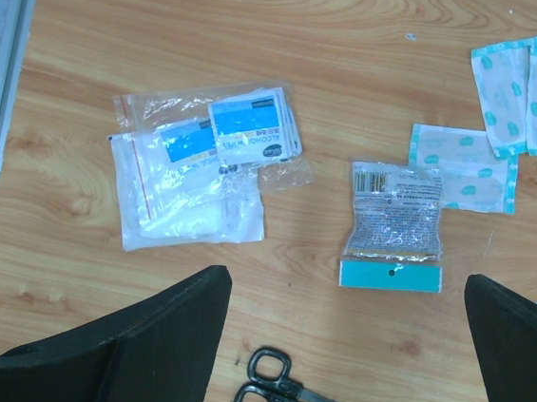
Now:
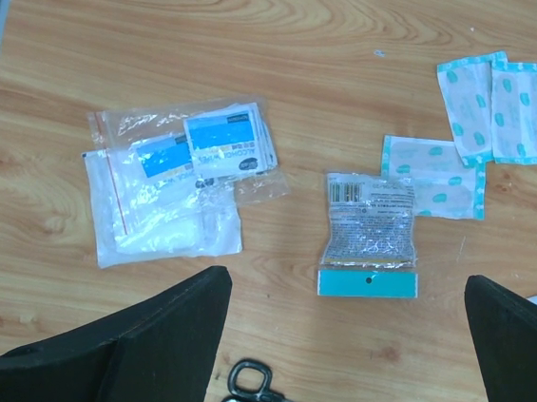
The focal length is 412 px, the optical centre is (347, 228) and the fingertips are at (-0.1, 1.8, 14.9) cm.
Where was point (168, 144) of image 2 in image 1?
[193, 129]
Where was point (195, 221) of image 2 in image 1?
[218, 208]
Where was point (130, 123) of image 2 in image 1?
[155, 106]
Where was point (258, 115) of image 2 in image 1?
[284, 100]
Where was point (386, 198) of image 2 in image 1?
[412, 189]
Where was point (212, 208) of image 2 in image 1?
[235, 195]
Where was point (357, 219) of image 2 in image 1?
[382, 209]
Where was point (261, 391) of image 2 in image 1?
[280, 379]
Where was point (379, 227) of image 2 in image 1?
[404, 219]
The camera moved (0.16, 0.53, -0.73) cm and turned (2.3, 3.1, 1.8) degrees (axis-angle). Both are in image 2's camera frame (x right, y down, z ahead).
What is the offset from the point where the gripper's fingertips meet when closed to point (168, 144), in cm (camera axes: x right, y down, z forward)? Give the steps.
Same point in image 1: (193, 129)
Lens distortion: small
With the camera's turn undone = (193, 129) rotated by (-2.3, -3.1, -1.8) degrees = (166, 150)
Disparity in y = 150 − 144 = 6 px, too small to triangulate
Estimated depth ≈ 30.2 cm
Right of the camera = (x − centre x) × depth ÷ focal length = (168 − 347) × 30.2 ÷ 412 = -13.1 cm
Down from the camera = (y − centre y) × depth ÷ focal length = (144 − 228) × 30.2 ÷ 412 = -6.2 cm
From the fingertips = (right, down, depth) − fingertips = (-13.1, -6.2, 30.2) − (-0.1, 1.8, 14.9) = (-13.0, -8.0, 15.3) cm
Would closing now pinch that exact spot? no
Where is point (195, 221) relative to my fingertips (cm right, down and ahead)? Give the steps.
Same point in image 1: (218, 208)
Lens distortion: small
With the camera's turn undone = (218, 208) rotated by (-2.3, -3.1, -1.8) degrees = (193, 229)
Disparity in y = 229 − 221 = 8 px, too small to triangulate
Estimated depth ≈ 30.8 cm
Right of the camera = (x − centre x) × depth ÷ focal length = (195 − 347) × 30.8 ÷ 412 = -11.4 cm
Down from the camera = (y − centre y) × depth ÷ focal length = (221 − 228) × 30.8 ÷ 412 = -0.5 cm
From the fingertips = (right, down, depth) − fingertips = (-11.4, -0.5, 30.8) − (-0.1, 1.8, 14.9) = (-11.3, -2.3, 15.9) cm
Would closing now pinch that exact spot? no
